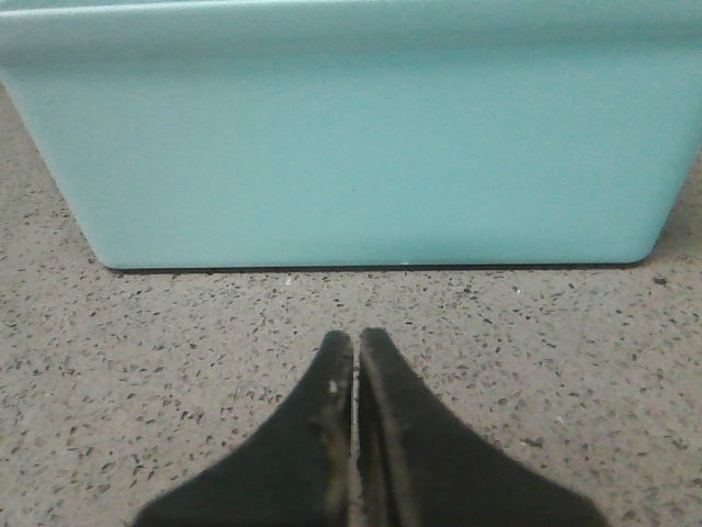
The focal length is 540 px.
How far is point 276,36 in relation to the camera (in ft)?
0.51

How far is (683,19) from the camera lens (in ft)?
0.48

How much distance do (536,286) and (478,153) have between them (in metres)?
0.06

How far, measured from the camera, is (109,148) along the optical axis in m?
0.18

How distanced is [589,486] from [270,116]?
0.14m

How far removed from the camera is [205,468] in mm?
154

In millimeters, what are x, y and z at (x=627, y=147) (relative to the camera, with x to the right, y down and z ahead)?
(88, -30, 173)

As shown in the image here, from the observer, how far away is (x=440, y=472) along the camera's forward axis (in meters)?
0.06

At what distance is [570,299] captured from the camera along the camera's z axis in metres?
0.20

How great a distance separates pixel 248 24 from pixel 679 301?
0.17 metres

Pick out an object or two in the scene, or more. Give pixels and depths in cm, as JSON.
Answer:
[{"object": "counter", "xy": [133, 363], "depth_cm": 18.6}, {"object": "blue box", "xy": [351, 144], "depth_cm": 17.7}]

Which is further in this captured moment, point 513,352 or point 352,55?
point 513,352

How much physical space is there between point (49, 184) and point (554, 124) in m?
0.26

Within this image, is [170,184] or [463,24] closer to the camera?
[463,24]

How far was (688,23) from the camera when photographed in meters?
0.15

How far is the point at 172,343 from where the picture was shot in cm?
19.3

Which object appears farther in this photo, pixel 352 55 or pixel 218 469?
pixel 352 55

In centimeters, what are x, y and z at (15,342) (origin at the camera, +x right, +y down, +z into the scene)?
(-12.2, 3.6, 19.8)
